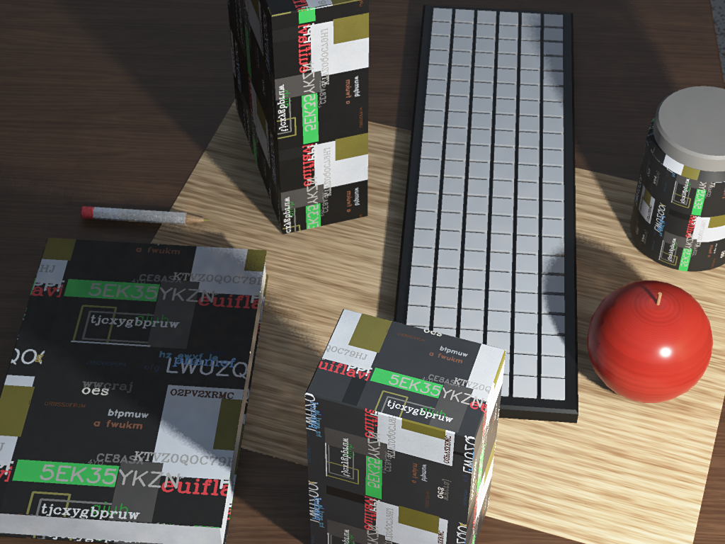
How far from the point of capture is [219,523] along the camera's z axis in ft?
3.088

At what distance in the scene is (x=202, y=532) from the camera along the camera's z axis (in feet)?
3.113

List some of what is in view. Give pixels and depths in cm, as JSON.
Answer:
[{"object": "keyboard", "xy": [496, 198], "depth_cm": 115.0}, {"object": "box", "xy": [401, 434], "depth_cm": 84.1}]

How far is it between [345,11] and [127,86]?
0.315m

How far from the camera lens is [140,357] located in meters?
1.030

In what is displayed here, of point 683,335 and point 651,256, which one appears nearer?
point 683,335

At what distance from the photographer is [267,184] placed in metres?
1.169

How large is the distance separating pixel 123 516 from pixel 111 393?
9.8 centimetres

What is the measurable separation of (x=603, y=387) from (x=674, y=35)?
40.0 cm

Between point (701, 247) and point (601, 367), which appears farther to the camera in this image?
point (701, 247)

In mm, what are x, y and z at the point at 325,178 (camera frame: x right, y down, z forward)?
(-27, -69, 1117)

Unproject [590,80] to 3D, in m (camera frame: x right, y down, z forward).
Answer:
(0.192, -0.161, 1.269)

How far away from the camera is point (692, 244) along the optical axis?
109.3cm

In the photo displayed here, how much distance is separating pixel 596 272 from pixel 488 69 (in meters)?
0.223

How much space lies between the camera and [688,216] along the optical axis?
1.074 metres

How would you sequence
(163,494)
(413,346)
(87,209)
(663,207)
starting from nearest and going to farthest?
(413,346) < (163,494) < (663,207) < (87,209)

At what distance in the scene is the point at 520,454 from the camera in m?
1.011

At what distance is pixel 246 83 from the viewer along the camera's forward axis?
115.9 cm
